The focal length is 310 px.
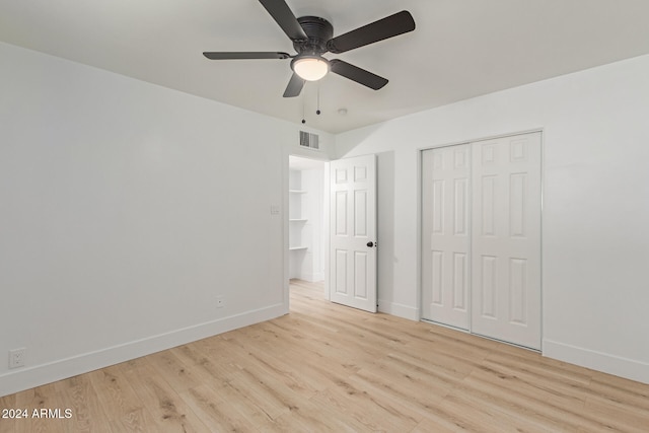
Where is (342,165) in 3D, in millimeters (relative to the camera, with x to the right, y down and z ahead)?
(260, -743, 4484)

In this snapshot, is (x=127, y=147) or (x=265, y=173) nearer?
(x=127, y=147)

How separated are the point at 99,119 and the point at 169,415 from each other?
2465mm

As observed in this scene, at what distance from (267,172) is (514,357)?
3279 mm

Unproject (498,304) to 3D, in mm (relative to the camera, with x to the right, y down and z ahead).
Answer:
(1832, 929, 3221)

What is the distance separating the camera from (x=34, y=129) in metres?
2.40

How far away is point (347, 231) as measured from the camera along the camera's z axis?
443 centimetres

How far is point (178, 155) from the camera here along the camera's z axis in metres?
3.15

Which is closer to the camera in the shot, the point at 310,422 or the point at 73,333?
the point at 310,422

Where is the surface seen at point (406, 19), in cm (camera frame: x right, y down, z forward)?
(41, -100, 155)

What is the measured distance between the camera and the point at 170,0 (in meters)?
1.82

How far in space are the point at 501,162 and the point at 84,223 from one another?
13.1ft

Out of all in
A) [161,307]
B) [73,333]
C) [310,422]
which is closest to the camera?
[310,422]

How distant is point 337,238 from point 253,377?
7.90 ft

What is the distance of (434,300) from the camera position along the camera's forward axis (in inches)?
147

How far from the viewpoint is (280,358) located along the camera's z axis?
283 centimetres

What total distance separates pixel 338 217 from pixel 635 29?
338 centimetres

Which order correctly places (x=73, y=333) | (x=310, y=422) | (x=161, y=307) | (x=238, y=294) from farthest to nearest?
(x=238, y=294)
(x=161, y=307)
(x=73, y=333)
(x=310, y=422)

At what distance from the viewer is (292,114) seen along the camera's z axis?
12.5ft

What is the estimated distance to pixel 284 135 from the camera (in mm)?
4047

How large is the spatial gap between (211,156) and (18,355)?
228 centimetres

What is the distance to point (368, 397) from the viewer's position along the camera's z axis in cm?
224

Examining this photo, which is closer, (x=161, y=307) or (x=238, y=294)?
(x=161, y=307)
